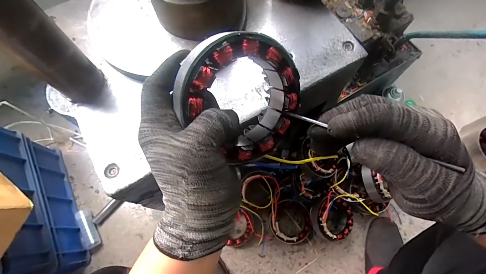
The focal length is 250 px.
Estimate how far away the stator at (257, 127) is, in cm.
22.6
